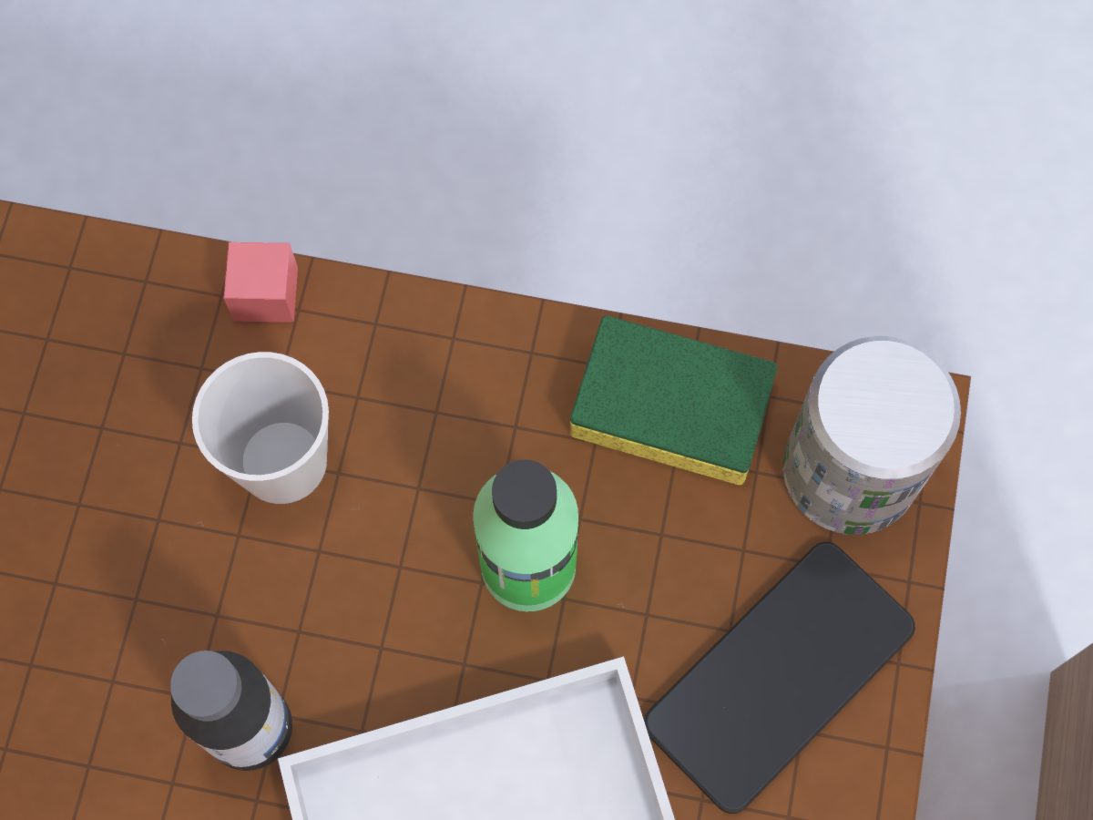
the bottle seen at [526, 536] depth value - 81.2 cm
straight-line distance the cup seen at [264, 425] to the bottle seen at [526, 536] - 20.6 cm
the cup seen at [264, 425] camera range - 94.9 cm
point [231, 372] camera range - 89.0 cm
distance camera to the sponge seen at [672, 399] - 92.9 cm
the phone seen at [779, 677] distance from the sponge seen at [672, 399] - 15.7 cm
